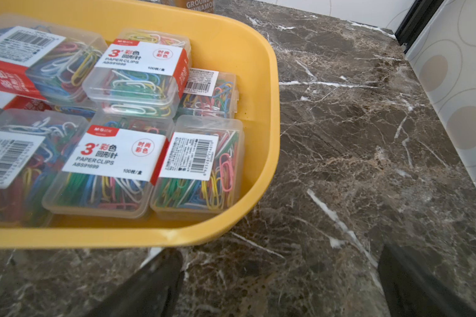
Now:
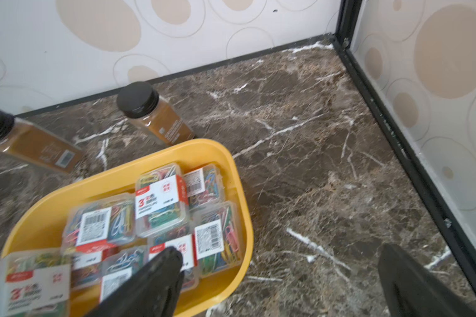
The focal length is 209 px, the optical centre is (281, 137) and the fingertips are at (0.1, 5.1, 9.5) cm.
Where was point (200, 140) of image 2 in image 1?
[240, 24]
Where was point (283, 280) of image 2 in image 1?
[285, 259]
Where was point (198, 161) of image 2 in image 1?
[217, 62]
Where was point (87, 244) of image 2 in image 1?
out of view
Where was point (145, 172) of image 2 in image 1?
[141, 30]
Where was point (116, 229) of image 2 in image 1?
[53, 66]
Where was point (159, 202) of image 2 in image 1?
[142, 64]
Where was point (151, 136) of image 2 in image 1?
out of view
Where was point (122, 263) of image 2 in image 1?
[35, 128]
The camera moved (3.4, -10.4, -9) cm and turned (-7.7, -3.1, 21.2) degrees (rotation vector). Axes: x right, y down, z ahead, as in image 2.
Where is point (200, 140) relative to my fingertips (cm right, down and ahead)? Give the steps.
Match in image 1: (240, 24)
Lens distortion: small
Corrected for the turn = (240, 24) rotated by (7.7, 3.1, -21.2) degrees = (203, 10)
Disparity in y = 10 - 140 = -130 px
Pixels from centre = 10 - 137 = -127 px
Depth = (focal length * move down - pixels from centre * move ahead) / disparity = (209 * (-10.4) - (-127) * (-9)) / (-130) = (-2173.6 - 1143) / (-130) = -3316.6 / (-130) = 25.5 cm
Right of the camera = (x - centre x) * depth / focal length = (200 - 281) * 25.5 / 209 = -9.9 cm
Down from the camera = (y - centre y) * depth / focal length = (140 - 137) * 25.5 / 209 = 0.4 cm
From the fingertips = (right, down, depth) - fingertips = (-9.9, 0.4, 25.5) - (0.1, 5.1, 9.5) = (-10.0, -4.7, 16.0) cm
Between the fingers? no
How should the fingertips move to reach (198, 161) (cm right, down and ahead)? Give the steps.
Match in image 1: (217, 62)
Lens distortion: small
Corrected for the turn = (217, 62) rotated by (7.7, 3.1, -21.2) degrees = (197, 59)
Disparity in y = 59 - 161 = -102 px
Pixels from centre = 59 - 137 = -78 px
Depth = (focal length * move down - pixels from centre * move ahead) / disparity = (209 * (-10.4) - (-78) * (-9)) / (-102) = (-2173.6 - 702) / (-102) = -2875.6 / (-102) = 28.2 cm
Right of the camera: about -11.1 cm
Down from the camera: about 3.0 cm
From the fingertips = (right, down, depth) - fingertips = (-11.1, 3.0, 28.2) - (0.1, 5.1, 9.5) = (-11.2, -2.1, 18.7) cm
Between the fingers? no
